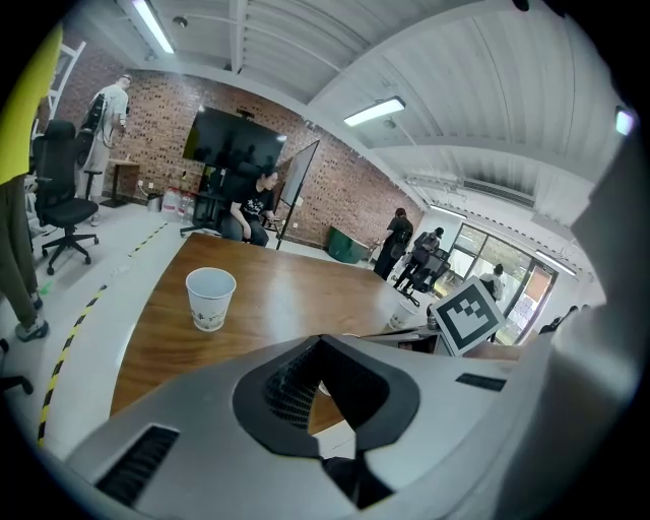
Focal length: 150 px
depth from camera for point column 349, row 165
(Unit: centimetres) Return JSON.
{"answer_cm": 322.1}
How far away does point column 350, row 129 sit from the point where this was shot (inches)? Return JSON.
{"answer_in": 112.0}
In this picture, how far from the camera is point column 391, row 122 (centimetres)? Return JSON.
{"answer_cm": 173.9}
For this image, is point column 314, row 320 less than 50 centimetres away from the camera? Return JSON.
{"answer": true}
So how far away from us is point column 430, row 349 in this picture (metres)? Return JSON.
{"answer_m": 0.140}
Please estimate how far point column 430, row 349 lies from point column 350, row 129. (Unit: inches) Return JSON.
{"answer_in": 158.4}
